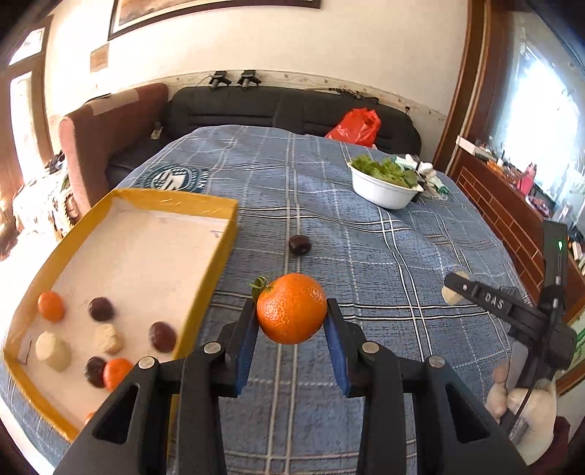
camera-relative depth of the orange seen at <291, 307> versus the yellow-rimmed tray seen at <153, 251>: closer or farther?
Closer

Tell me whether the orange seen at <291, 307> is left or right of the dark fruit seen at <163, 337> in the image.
Right

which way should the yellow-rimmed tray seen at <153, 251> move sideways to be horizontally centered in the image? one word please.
Right

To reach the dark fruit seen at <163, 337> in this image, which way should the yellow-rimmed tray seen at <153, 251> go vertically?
Down

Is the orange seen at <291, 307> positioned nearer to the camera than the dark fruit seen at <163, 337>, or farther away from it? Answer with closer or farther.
Closer

